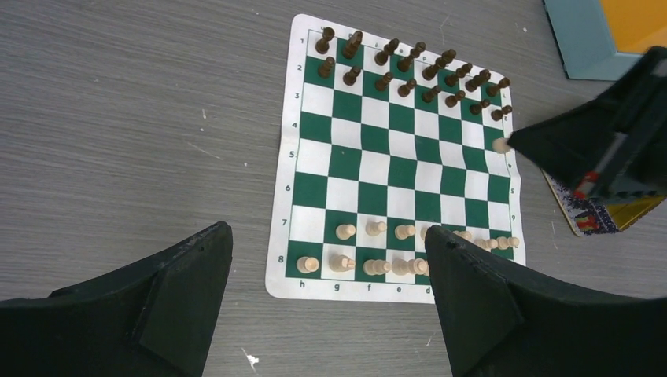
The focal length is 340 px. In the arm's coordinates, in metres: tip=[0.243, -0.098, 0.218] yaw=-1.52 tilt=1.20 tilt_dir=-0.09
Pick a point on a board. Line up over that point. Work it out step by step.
Board: pixel (388, 157)
Going straight down, the gripper lands at: (257, 265)
Offset right in the image: about 0.143 m
Offset up in the image: about 0.129 m
Image right, in the arm's axes = (cos(yaw), sin(yaw)) = (cos(-1.52), sin(-1.52)) = (0.051, -0.999)
Image up, in the arm's axes = (-sin(yaw), cos(yaw)) = (0.999, 0.051)
Move = offset right * image right + offset up * image up = 0.143 * (0.051, -0.999) + 0.129 * (0.999, 0.051) = (0.136, -0.136) m
Target = tip + move = (0.243, -0.098) + (0.136, -0.136) = (0.379, -0.234) m
Length of the move = sqrt(0.136^2 + (-0.136)^2) = 0.192 m
Lined up before the move (within 0.02 m)? 0.192 >= 0.02, so no
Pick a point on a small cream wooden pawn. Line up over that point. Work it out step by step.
Small cream wooden pawn: pixel (307, 262)
Going straight down, the gripper lands at: (257, 265)
Offset right in the image: about 0.041 m
Offset up in the image: about 0.002 m
Image right, in the arm's axes = (cos(yaw), sin(yaw)) = (cos(-1.52), sin(-1.52)) = (0.051, -0.999)
Image up, in the arm's axes = (-sin(yaw), cos(yaw)) = (0.999, 0.051)
Move = offset right * image right + offset up * image up = 0.041 * (0.051, -0.999) + 0.002 * (0.999, 0.051) = (0.004, -0.041) m
Target = tip + move = (0.243, -0.098) + (0.004, -0.041) = (0.247, -0.139) m
Length of the move = sqrt(0.004^2 + (-0.041)^2) = 0.041 m
Lined up before the move (within 0.02 m)? 0.041 >= 0.02, so no
